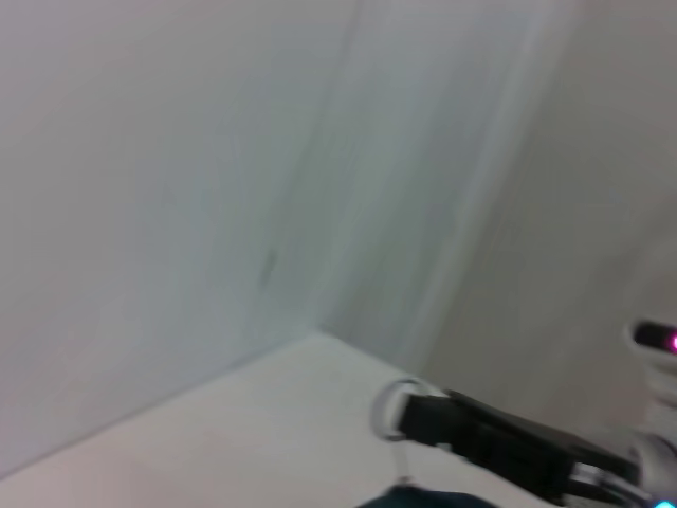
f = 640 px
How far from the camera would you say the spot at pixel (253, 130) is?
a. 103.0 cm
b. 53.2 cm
b.
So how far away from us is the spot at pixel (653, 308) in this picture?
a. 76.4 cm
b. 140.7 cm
b.
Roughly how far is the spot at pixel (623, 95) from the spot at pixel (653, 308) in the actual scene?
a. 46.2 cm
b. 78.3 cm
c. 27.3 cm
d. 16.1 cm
a.
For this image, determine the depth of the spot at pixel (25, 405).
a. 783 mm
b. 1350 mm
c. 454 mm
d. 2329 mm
c.
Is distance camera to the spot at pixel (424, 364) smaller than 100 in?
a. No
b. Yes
b.
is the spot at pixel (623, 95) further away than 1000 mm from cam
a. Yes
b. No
a.
